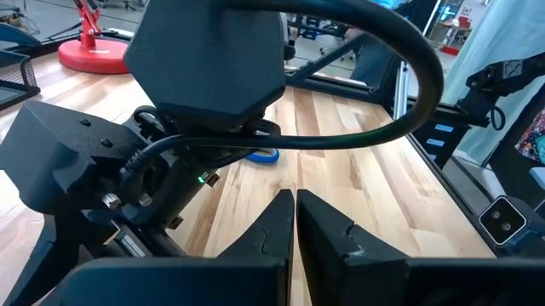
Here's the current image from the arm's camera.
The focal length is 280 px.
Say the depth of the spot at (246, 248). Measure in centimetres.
~6.1 cm.
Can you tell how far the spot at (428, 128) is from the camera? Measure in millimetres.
~699 mm.
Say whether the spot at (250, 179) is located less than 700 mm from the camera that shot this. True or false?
True.
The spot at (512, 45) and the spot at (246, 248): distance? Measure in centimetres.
~303.0 cm.
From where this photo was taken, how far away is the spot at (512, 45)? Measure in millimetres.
~2210 mm.
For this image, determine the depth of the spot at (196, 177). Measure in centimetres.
~14.1 cm.
